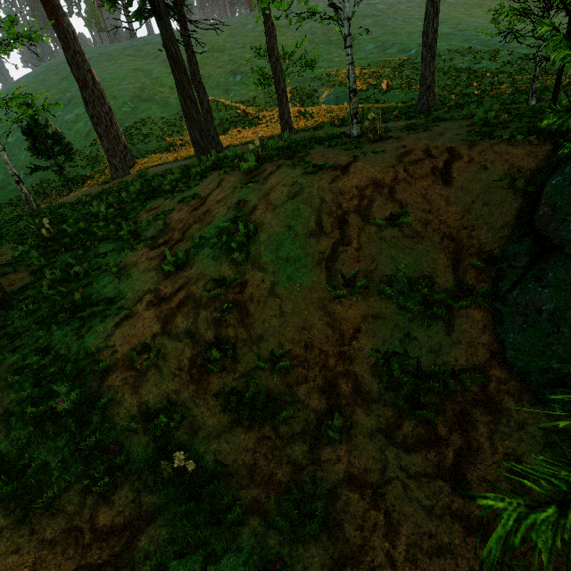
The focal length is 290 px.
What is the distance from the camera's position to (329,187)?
21.2 ft

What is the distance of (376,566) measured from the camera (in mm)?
3428

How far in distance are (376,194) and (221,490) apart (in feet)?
20.5

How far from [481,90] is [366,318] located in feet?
77.8

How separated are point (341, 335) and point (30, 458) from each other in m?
5.70

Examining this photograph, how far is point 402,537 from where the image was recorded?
3.63 metres

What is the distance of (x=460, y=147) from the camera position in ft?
21.4

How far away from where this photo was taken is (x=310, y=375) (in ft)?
18.1

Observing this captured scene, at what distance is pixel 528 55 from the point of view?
24.9 m

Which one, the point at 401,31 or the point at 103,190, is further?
the point at 401,31

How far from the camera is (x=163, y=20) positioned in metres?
12.7

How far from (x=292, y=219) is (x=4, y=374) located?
22.2ft

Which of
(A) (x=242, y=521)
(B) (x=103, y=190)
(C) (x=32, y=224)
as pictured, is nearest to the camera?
(A) (x=242, y=521)

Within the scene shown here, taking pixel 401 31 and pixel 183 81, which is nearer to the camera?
pixel 183 81

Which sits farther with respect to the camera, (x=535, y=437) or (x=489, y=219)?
(x=489, y=219)

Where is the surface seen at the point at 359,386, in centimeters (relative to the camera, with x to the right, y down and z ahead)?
(137, 189, 532)

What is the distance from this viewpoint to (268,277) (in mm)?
5805

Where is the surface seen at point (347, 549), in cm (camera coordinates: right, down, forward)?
(79, 334, 362)

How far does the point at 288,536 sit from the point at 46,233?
513 inches

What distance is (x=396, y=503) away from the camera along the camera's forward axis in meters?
3.98

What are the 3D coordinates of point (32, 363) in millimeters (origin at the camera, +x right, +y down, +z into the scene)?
(-5143, 1587, 5805)

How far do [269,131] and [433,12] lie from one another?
36.2 feet

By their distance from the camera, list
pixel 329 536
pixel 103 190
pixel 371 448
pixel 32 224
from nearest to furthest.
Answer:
pixel 329 536 < pixel 371 448 < pixel 32 224 < pixel 103 190
